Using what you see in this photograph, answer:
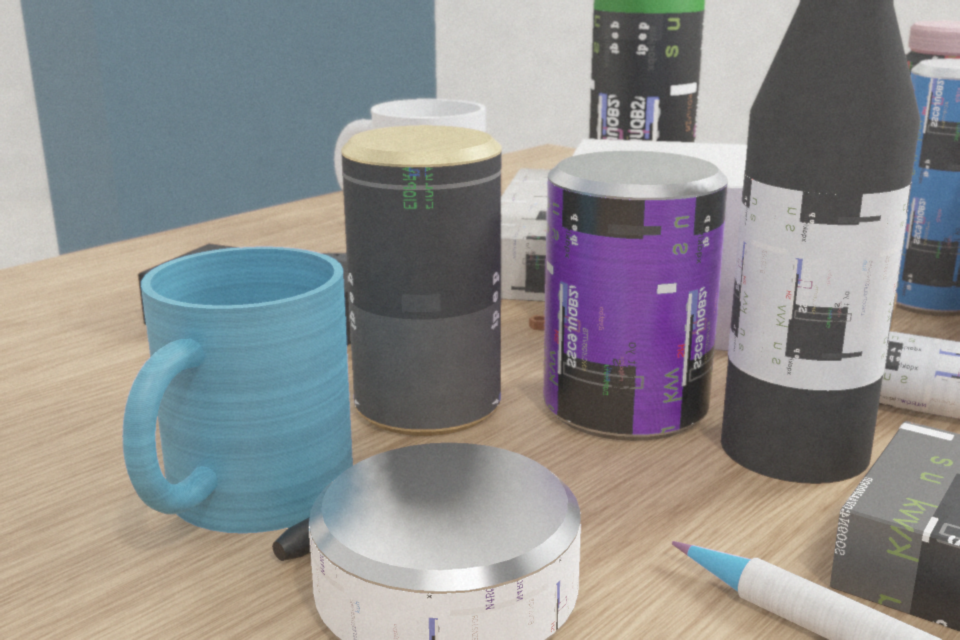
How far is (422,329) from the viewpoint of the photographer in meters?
0.422

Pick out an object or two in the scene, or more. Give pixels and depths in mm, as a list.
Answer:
- can (445,546): 301 mm

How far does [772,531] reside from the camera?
0.372 meters

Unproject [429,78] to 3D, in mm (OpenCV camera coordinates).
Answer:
(-119, -571, 2456)

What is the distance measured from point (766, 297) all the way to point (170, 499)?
0.735ft

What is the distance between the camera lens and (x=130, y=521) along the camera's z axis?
380 mm

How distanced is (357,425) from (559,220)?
126 millimetres

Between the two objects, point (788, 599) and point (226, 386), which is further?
point (226, 386)

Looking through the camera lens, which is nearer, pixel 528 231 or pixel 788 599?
pixel 788 599

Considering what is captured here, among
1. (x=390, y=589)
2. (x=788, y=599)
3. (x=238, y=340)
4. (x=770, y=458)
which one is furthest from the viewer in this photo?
(x=770, y=458)

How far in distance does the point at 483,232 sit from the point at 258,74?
5.920ft

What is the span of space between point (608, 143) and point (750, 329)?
229mm

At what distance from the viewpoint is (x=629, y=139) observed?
2.332 ft

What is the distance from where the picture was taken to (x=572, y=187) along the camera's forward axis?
410mm

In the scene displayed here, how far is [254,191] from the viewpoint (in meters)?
2.166

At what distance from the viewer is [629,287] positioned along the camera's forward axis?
1.346 ft

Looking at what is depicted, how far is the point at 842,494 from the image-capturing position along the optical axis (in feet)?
1.300

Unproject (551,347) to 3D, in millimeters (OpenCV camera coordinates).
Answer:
(31, 12, 445)
